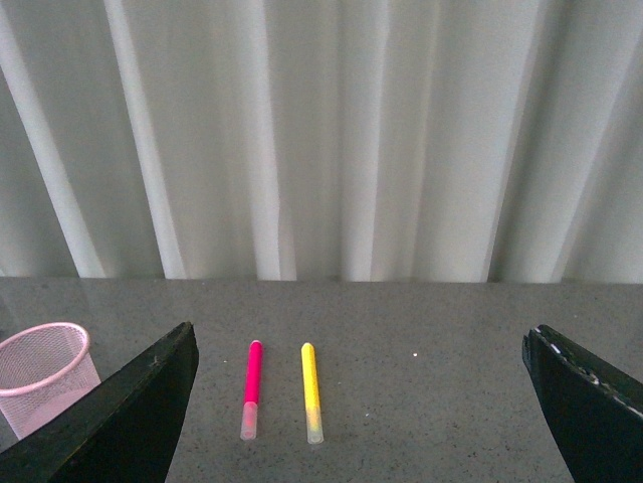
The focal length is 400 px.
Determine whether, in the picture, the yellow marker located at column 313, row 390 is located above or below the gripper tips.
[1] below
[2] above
[1]
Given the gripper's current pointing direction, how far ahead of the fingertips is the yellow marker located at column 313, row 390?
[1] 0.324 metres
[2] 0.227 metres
[2]
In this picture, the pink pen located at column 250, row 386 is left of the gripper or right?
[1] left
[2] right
[1]
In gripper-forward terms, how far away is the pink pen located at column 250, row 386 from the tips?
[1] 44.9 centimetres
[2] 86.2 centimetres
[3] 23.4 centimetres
[3]
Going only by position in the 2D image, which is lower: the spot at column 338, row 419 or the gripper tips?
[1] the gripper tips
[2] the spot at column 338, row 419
[2]
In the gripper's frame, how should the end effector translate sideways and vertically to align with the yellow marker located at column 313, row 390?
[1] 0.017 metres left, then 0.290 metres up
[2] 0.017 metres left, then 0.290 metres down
[2]
